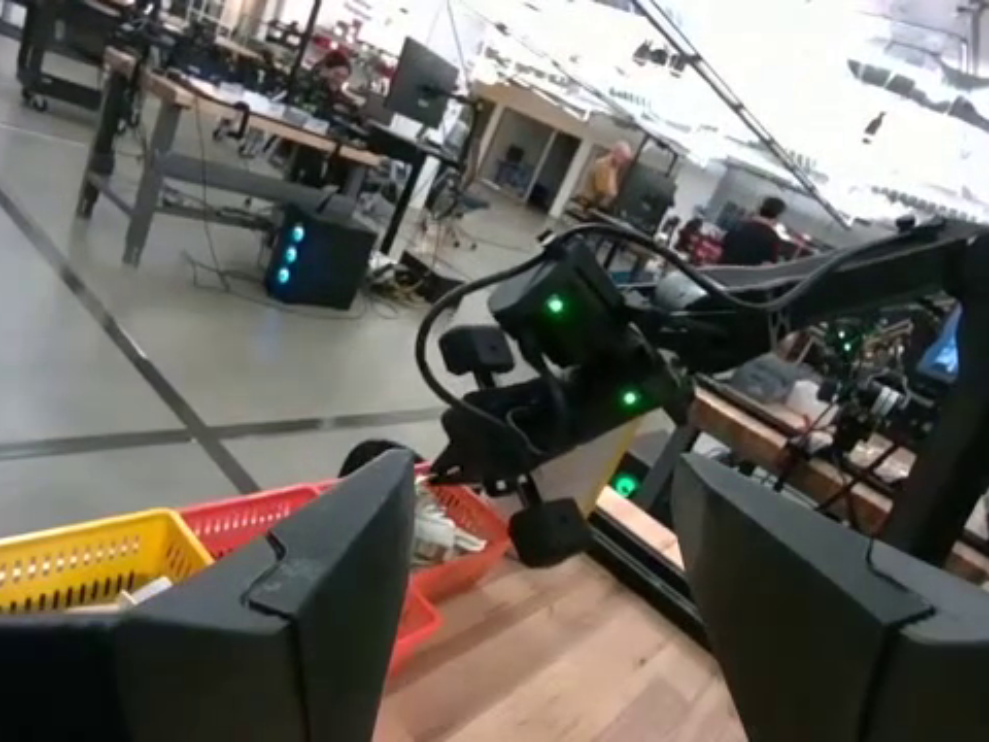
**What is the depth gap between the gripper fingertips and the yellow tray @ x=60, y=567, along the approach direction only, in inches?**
8.3 in.

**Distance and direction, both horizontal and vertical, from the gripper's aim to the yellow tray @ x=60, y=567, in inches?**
9.7 in to the left, 6.7 in down.

